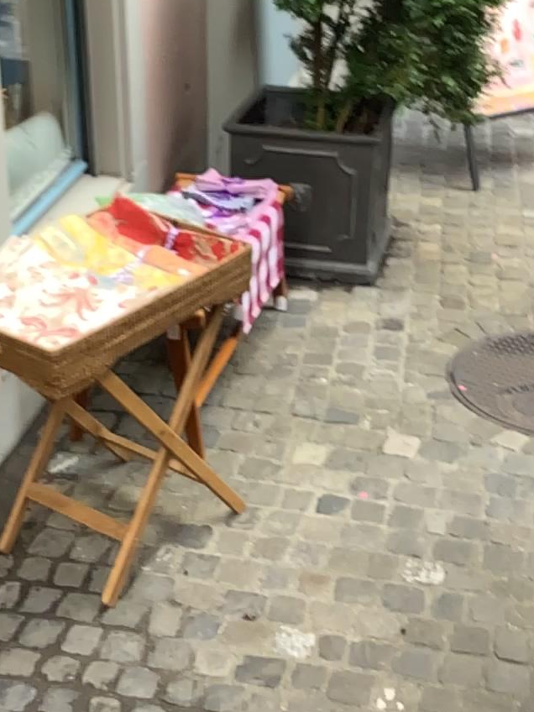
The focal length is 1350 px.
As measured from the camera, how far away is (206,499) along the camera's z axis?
3.52 m

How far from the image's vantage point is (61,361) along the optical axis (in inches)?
111

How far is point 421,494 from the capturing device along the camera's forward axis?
3.65 m

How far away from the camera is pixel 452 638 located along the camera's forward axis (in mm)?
3131

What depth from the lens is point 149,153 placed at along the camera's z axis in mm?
4541

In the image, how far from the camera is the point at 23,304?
299 centimetres

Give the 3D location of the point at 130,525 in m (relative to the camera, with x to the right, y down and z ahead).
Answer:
(-0.32, 0.40, 3.22)

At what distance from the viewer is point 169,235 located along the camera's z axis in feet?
11.7

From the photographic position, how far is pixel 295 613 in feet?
10.5

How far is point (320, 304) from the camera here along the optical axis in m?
4.66
